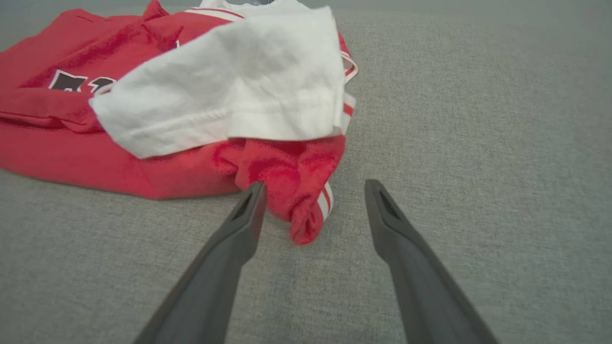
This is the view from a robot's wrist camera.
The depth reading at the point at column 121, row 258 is 137 mm.
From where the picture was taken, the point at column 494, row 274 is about 126 mm away.
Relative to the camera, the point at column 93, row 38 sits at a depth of 241 mm.
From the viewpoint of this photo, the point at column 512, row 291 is 121 mm away.
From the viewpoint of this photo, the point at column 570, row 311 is 116 mm away.
